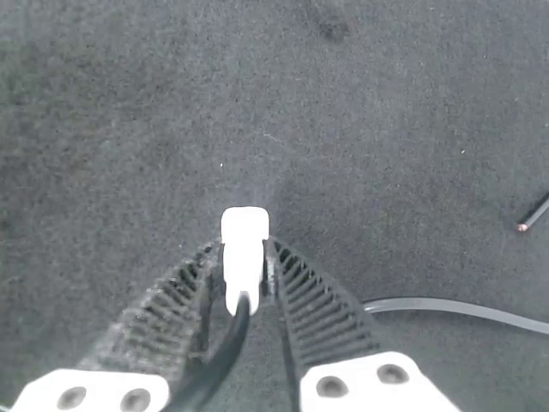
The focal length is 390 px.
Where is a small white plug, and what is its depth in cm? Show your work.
Position in the image: (244, 236)
Endpoints: (223, 260), (262, 260)
Span in pixels = 262 - 223 = 39 px
Actual span ≈ 1.3 cm
Distance from the camera = focal length × actual span / span in pixels = 390 × 1.3 / 39 = 13.0 cm
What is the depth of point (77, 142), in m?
0.156
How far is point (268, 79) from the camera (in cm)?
16.7
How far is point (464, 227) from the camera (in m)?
0.175
